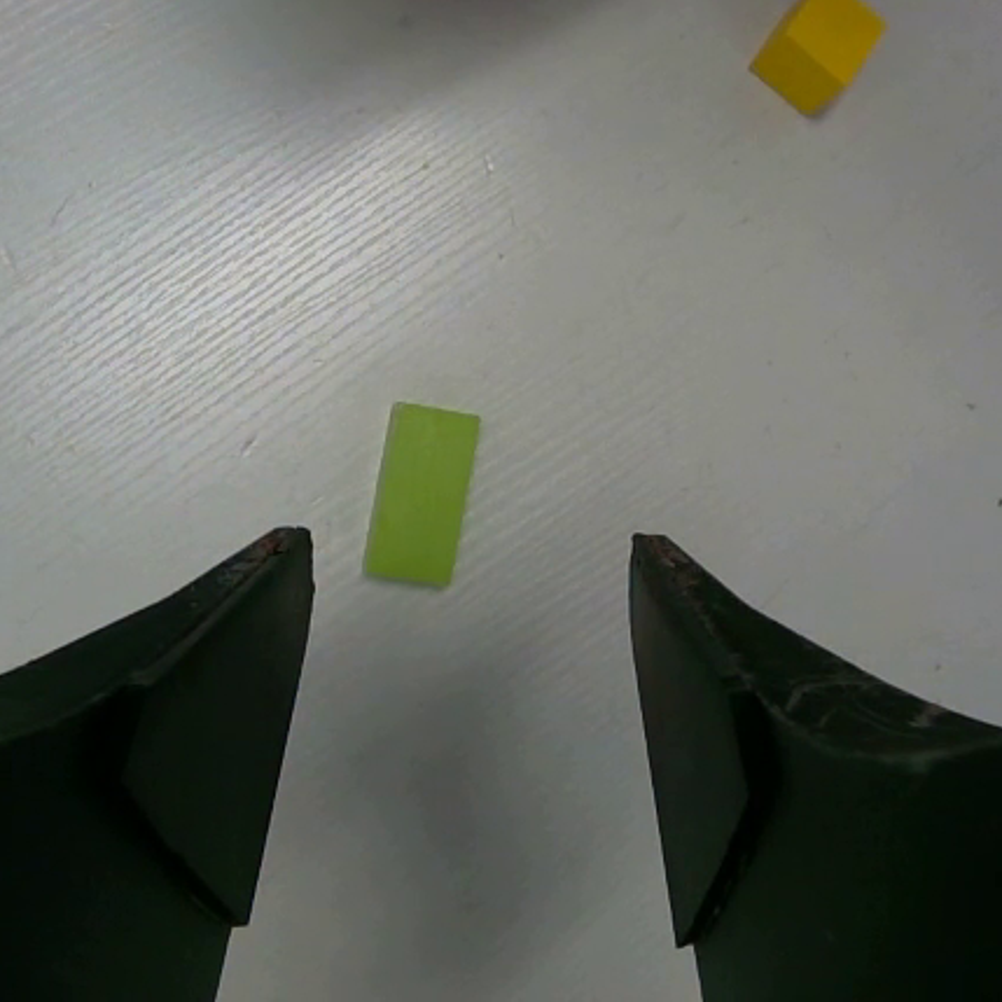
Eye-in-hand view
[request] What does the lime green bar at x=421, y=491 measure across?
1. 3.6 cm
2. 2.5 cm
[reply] 2
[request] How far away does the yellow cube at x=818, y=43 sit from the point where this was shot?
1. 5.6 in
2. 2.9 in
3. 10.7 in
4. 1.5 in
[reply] 3
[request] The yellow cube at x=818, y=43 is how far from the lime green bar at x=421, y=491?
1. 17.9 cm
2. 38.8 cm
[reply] 1
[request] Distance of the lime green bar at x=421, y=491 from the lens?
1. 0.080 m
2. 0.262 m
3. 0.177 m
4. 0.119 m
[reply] 2
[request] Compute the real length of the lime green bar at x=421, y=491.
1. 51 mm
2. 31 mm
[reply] 1
